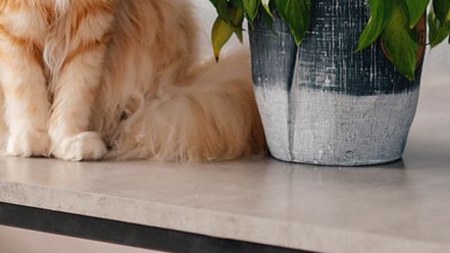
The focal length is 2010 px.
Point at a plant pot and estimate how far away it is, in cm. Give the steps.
Pixel: (330, 88)
Opposite edges: (277, 15), (378, 163)
Size in pixels = √((378 − 277)² + (163 − 15)²) = 179 px
Actual size ≈ 14.1 cm
Depth = focal length × actual size ÷ size in pixels = 2010 × 14.1 ÷ 179 = 158.3 cm
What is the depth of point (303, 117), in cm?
158.4
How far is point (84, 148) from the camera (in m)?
1.609
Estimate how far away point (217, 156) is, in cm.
162.0
